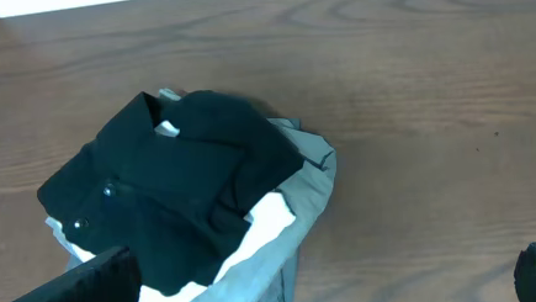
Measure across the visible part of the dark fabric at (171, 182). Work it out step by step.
Real span: about 19.4 cm
Edge pixels: (102, 128), (242, 237)
Span in pixels = sqrt((242 - 102)^2 + (237 - 128)^2) = 177 px
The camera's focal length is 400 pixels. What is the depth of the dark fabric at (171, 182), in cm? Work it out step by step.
Distance = focal length * real span / span in pixels = 400 * 19.4 / 177 = 43.8 cm
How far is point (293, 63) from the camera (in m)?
0.643
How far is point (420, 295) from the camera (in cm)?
47.5
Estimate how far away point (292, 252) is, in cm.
45.7
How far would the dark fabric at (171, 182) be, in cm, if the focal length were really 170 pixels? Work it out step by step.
Distance = focal length * real span / span in pixels = 170 * 19.4 / 177 = 18.6 cm
